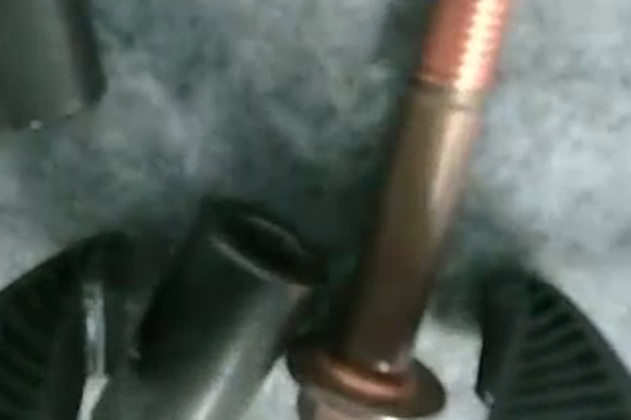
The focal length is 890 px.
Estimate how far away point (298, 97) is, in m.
0.12
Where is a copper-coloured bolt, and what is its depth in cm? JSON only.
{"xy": [436, 154], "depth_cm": 11.3}
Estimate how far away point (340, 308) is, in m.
0.13
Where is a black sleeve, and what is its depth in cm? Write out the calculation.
Pixel: (206, 344)
Edges: (147, 311), (261, 382)
Span in pixels = √((261 − 147)² + (382 − 311)²) = 134 px
True span ≈ 1.8 cm
Depth = focal length × true span / span in pixels = 890 × 1.8 / 134 = 12.0 cm
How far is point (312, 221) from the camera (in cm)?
12.7
